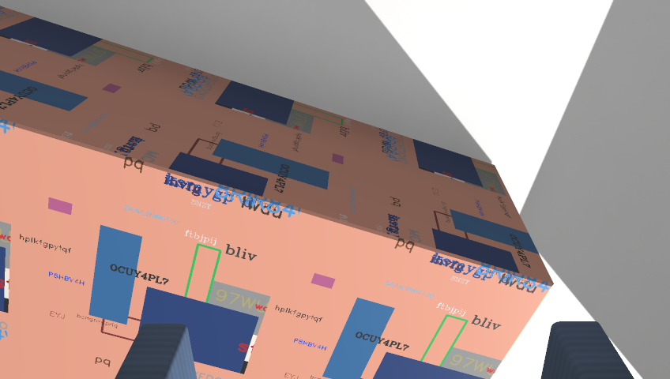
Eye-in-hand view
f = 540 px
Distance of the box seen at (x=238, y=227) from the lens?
16.6 centimeters
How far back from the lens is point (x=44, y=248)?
17.3 centimeters
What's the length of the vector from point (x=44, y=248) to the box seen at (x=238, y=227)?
6.5 centimeters
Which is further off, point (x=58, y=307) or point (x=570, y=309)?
point (x=570, y=309)
